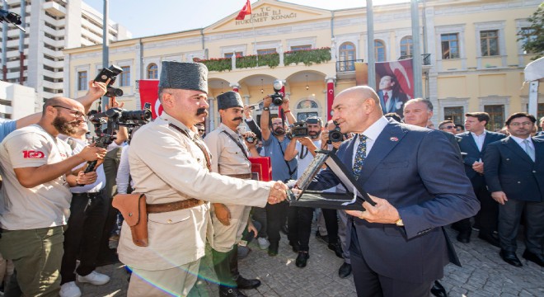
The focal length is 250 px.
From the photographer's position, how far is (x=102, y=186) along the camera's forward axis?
153 inches

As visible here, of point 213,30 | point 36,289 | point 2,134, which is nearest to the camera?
point 36,289

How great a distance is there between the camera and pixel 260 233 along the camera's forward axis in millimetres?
5023

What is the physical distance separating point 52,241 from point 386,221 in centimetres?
285

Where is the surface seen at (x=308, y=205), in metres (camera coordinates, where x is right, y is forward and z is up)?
(0.23, 1.59, -0.36)

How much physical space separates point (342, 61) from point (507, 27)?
39.5 feet

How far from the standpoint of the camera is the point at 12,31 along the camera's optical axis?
49844 millimetres

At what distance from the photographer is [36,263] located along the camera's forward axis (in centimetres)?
218

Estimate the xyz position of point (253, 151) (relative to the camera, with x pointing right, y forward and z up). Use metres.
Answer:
(-0.34, 4.62, -0.05)

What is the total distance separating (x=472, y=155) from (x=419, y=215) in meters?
4.69

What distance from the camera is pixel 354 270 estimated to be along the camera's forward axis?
216cm

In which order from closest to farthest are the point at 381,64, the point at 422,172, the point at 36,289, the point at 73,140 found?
the point at 422,172, the point at 36,289, the point at 73,140, the point at 381,64

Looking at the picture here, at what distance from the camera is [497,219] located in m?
4.94

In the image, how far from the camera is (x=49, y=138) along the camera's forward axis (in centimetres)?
245

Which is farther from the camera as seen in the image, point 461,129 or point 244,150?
point 461,129

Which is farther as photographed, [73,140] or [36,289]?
[73,140]

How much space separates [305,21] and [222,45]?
7.68 metres

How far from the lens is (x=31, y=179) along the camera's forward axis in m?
2.18

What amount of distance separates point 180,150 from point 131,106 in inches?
1027

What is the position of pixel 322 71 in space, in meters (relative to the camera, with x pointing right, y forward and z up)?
(3.55, 17.73, 5.40)

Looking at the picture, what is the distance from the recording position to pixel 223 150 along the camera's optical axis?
3578 millimetres

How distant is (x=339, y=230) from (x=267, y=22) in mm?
21444

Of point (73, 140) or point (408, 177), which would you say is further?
point (73, 140)
